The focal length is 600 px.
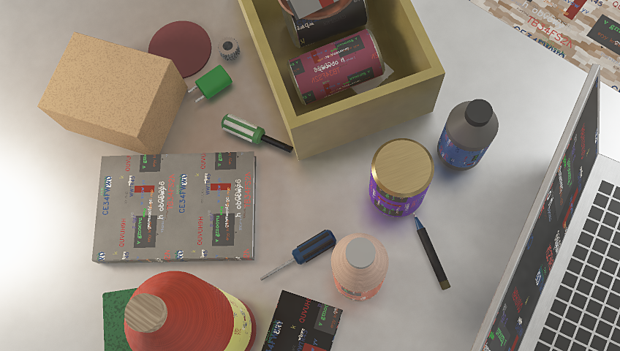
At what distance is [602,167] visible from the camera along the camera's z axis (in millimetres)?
794

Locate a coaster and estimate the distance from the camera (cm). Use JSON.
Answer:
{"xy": [183, 46], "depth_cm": 89.7}

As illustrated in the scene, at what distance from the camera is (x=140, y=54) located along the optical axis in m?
0.804

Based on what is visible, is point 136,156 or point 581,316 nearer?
point 581,316

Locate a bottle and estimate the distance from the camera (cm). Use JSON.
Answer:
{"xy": [359, 266], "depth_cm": 59.8}

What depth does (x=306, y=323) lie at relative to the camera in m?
0.753

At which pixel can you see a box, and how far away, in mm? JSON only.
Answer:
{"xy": [114, 93], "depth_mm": 790}

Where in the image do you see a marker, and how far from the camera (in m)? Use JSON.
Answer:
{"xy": [431, 254], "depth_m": 0.776}

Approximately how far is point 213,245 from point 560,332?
44.6 centimetres

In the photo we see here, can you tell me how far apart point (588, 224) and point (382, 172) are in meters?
0.287

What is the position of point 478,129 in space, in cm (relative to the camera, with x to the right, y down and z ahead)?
(19.9, -5.4, 71.2)

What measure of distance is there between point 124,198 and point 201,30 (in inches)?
10.92

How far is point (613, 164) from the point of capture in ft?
2.608

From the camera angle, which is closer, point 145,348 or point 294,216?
point 145,348

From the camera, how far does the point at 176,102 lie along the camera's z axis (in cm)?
85.8

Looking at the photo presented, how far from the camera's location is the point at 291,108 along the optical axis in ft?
2.397

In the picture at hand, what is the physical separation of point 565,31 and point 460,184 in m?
1.044

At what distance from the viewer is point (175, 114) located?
0.865m

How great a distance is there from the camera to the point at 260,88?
87.3 cm

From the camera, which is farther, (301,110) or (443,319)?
(301,110)

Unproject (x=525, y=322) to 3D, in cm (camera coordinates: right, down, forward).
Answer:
(25.4, 17.4, 71.4)
